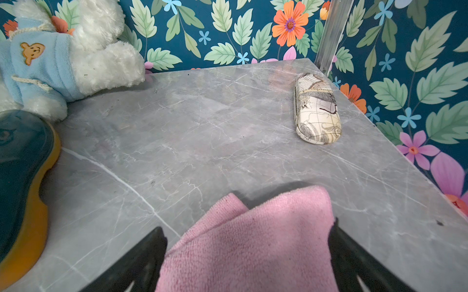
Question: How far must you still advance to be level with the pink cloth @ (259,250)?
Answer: ~17 mm

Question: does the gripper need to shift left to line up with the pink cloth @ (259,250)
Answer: no

